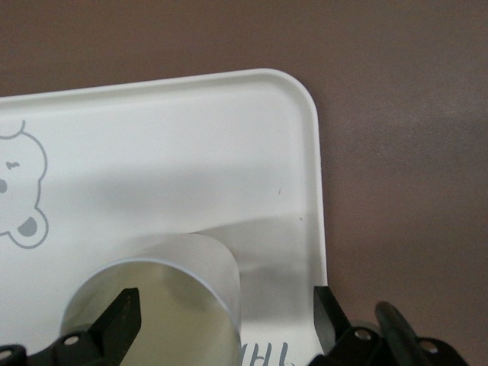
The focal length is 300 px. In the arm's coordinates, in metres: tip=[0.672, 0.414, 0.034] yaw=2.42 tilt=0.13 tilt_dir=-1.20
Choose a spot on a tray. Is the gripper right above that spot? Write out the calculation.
Tray: pixel (119, 168)
Going straight down, the gripper lands at: (232, 276)
Offset right in the picture: about -0.078 m
Offset up in the picture: about 0.070 m
Picture right, in the arm's axes = (cos(yaw), sin(yaw)) = (cos(2.42), sin(2.42)) = (-0.751, 0.661)
Picture up, in the arm's axes = (-sin(yaw), cos(yaw)) = (-0.661, -0.751)
Move = offset right * picture right + offset up * picture up = -0.078 * (-0.751, 0.661) + 0.070 * (-0.661, -0.751) = (0.012, -0.104) m
Target = tip + move = (0.672, 0.414) + (0.012, -0.104) = (0.684, 0.310) m
Distance to move = sqrt(0.012^2 + (-0.104)^2) = 0.105 m
Lined up (within 0.02 m)? 0.105 >= 0.02, so no
